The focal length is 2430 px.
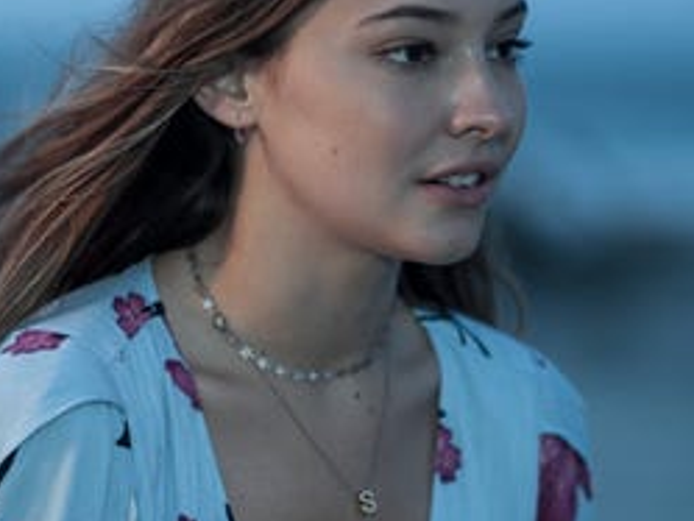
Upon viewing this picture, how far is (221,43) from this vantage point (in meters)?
2.48

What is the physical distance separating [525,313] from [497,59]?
2.06ft

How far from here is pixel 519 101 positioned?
2.49 meters

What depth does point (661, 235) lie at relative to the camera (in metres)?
22.1

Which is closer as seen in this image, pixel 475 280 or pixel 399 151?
pixel 399 151

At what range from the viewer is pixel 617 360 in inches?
599

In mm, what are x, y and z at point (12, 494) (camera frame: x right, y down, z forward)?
(-318, 223, 2297)

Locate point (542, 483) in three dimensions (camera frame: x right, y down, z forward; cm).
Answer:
(21, 25, 270)

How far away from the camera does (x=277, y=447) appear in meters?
2.55

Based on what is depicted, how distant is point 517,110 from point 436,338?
1.31 ft

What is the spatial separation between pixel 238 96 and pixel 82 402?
399 millimetres

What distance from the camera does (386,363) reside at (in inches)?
107

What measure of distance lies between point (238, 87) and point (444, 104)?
0.79 feet

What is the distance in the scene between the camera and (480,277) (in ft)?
9.70

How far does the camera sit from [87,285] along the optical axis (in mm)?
2609

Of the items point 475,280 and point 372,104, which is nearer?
point 372,104

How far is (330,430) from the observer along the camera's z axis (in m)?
2.61

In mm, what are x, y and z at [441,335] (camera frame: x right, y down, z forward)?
(108, 86, 2787)

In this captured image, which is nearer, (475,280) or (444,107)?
(444,107)

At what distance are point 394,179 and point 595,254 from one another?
1786 cm

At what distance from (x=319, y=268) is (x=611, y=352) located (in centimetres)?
1313
